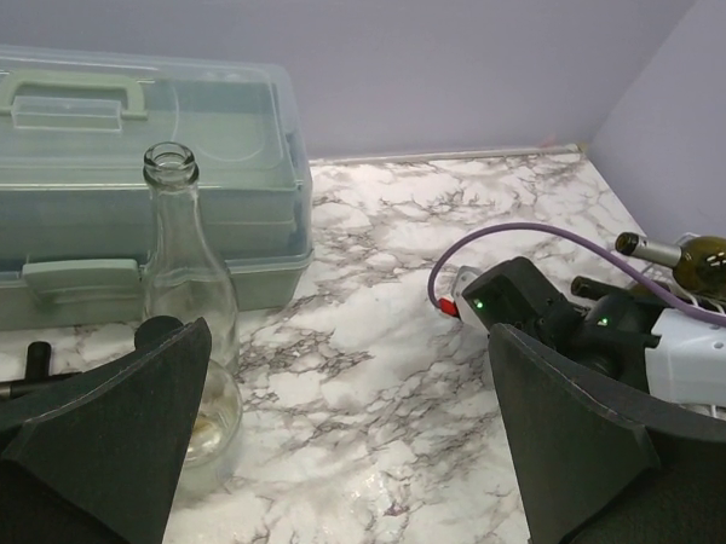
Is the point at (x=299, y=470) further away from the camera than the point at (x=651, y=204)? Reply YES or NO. NO
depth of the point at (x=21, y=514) 70mm
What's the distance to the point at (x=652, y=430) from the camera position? 65mm
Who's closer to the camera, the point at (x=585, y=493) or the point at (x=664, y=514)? the point at (x=664, y=514)
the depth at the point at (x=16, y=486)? 69mm
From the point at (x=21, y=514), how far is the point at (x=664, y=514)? 92mm
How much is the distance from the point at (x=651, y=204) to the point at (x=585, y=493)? 915mm
